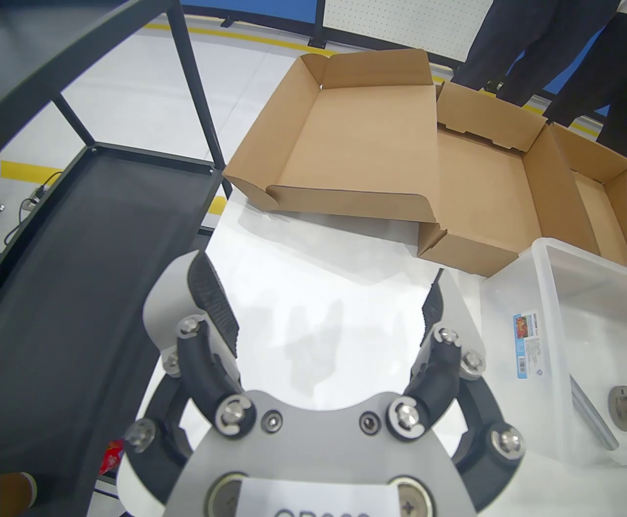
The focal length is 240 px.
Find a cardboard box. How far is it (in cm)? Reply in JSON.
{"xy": [345, 139], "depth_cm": 34.4}
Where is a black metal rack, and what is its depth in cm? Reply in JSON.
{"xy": [79, 271], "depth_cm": 42.9}
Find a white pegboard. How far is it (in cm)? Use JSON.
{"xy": [443, 27], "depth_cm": 131.3}
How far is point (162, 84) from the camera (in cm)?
133.0
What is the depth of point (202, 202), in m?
0.506
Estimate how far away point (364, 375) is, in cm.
24.2
